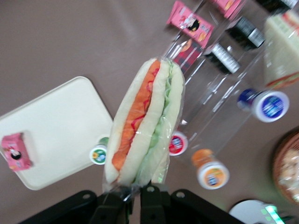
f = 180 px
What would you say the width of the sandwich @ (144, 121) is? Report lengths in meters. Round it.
0.05 m
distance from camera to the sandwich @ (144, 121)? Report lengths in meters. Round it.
0.14 m
